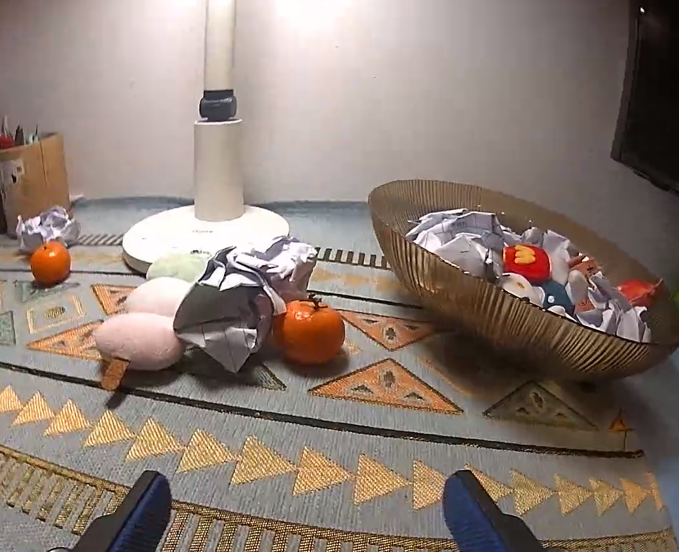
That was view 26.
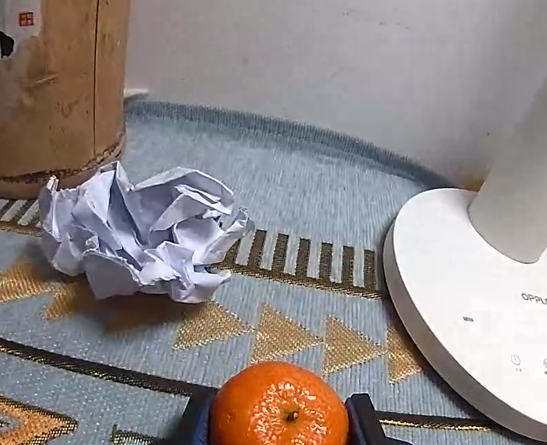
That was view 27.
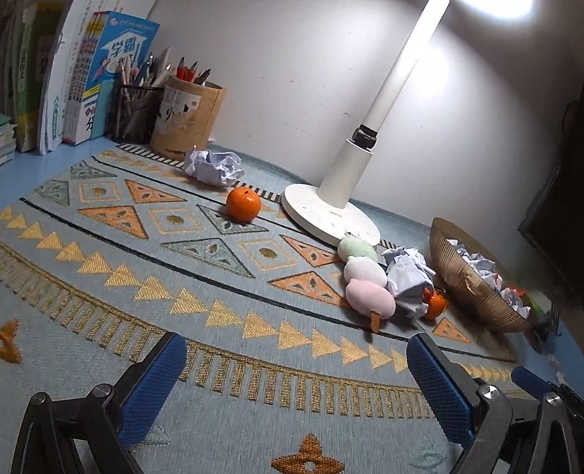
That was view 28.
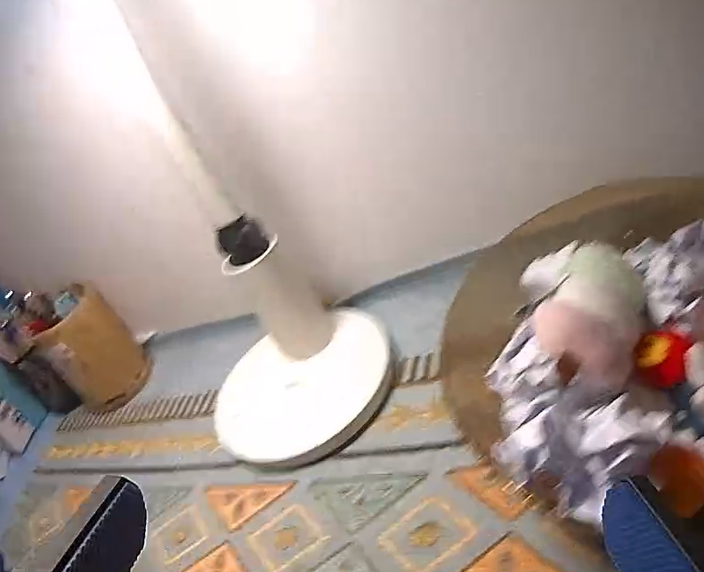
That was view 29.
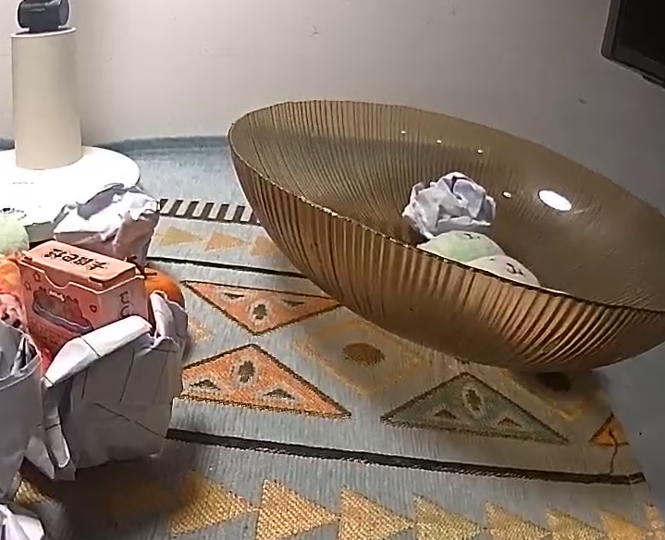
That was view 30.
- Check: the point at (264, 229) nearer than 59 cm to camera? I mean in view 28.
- yes
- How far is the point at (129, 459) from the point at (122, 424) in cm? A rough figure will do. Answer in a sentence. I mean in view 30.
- Between the point at (129, 459) and the point at (122, 424), the distance is 2 cm.
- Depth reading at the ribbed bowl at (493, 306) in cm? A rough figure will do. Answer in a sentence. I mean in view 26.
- Relative to the camera, the ribbed bowl at (493, 306) sits at a depth of 19 cm.
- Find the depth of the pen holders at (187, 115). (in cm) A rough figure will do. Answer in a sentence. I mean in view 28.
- Looking through the camera, the pen holders at (187, 115) is about 32 cm away.
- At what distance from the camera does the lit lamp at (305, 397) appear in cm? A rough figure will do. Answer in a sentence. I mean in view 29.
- In camera coordinates, the lit lamp at (305, 397) has a depth of 42 cm.
